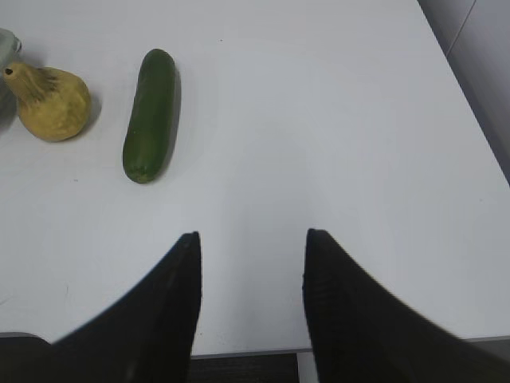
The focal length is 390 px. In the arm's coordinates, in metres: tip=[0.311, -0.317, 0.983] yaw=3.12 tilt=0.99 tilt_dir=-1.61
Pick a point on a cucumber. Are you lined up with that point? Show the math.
Cucumber: at (147, 143)
Where the gripper would land if it went straight down: (237, 363)
Offset right in the image ≈ -0.089 m
Offset up in the image ≈ 0.188 m
Image right, in the arm's axes = (cos(yaw), sin(yaw)) = (cos(3.12), sin(3.12)) = (-1.000, 0.022)
Image up, in the arm's axes = (-sin(yaw), cos(yaw)) = (-0.022, -1.000)
Move = offset right * image right + offset up * image up = -0.089 * (-1.000, 0.022) + 0.188 * (-0.022, -1.000) = (0.085, -0.190) m
Goal = tip + move = (0.311, -0.317) + (0.085, -0.190) = (0.396, -0.507) m
Distance to move = sqrt(0.085^2 + (-0.190)^2) = 0.208 m
Lined up (within 0.02 m)? 0.208 >= 0.02, so no
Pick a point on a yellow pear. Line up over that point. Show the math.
Yellow pear: at (53, 96)
Where the gripper would land if it went straight down: (237, 363)
Offset right in the image ≈ -0.183 m
Offset up in the image ≈ 0.232 m
Image right, in the arm's axes = (cos(yaw), sin(yaw)) = (cos(3.12), sin(3.12)) = (-1.000, 0.022)
Image up, in the arm's axes = (-sin(yaw), cos(yaw)) = (-0.022, -1.000)
Move = offset right * image right + offset up * image up = -0.183 * (-1.000, 0.022) + 0.232 * (-0.022, -1.000) = (0.178, -0.236) m
Goal = tip + move = (0.311, -0.317) + (0.178, -0.236) = (0.489, -0.553) m
Distance to move = sqrt(0.178^2 + (-0.236)^2) = 0.296 m
Lined up before moving (within 0.02 m)? 0.296 >= 0.02, so no
